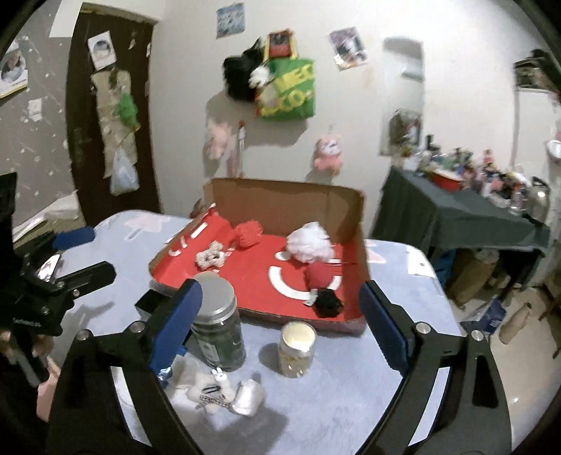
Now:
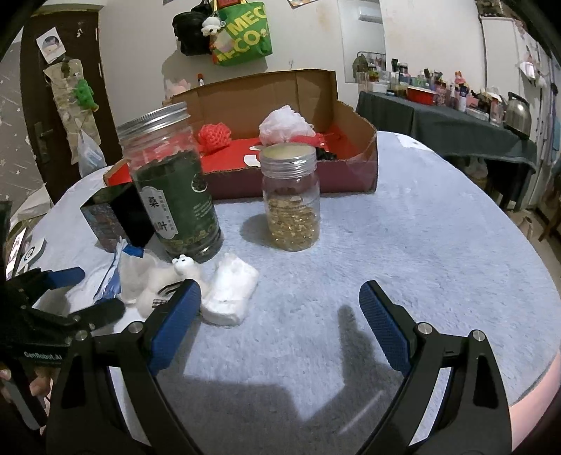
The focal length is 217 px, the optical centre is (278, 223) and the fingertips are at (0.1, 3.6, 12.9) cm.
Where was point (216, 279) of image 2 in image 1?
[241, 394]
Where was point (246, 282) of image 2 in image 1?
[258, 398]
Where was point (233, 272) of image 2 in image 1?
[252, 392]
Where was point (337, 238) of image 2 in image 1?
[320, 375]
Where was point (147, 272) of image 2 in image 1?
[194, 375]
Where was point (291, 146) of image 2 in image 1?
[302, 330]
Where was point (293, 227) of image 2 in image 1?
[293, 367]
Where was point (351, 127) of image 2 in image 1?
[361, 266]
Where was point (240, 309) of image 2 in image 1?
[253, 412]
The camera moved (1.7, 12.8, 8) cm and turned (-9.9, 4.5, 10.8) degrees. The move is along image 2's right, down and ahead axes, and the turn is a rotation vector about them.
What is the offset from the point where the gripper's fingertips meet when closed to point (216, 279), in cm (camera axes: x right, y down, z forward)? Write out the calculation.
Match in image 1: (241, 394)
Lens distortion: too large to triangulate
Depth ≈ 13.4 cm
Right of the camera ≈ -4.1 cm
Down from the camera ≈ 3.7 cm
From the fingertips = (right, down, depth) - fingertips = (-4.1, 3.7, 13.4) - (0.1, 3.6, 12.9) = (-4.2, 0.1, 0.5) cm
Is that point where the fingertips would close? maybe
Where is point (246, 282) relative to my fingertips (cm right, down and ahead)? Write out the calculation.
Match in image 1: (258, 398)
Lens distortion: too large to triangulate
Depth ≈ 13.7 cm
Right of the camera = (x - centre x) × depth / focal length = (246 - 278) × 13.7 / 217 = -2.0 cm
Down from the camera = (y - centre y) × depth / focal length = (282 - 223) × 13.7 / 217 = 3.7 cm
From the fingertips = (right, down, depth) - fingertips = (-2.0, 3.7, 13.7) - (0.1, 3.6, 12.9) = (-2.1, 0.1, 0.8) cm
Is that point where the fingertips would close? maybe
